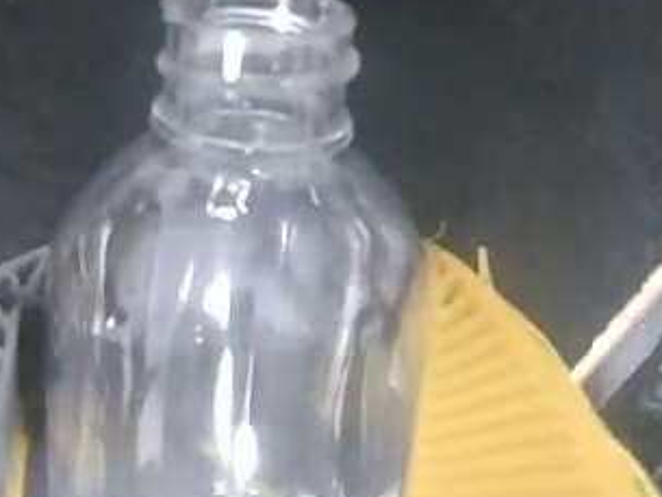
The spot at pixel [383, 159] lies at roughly 17.9 cm from the camera.
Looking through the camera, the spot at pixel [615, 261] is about 20.0 cm away.
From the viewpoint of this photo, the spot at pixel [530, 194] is 18.8 cm away.
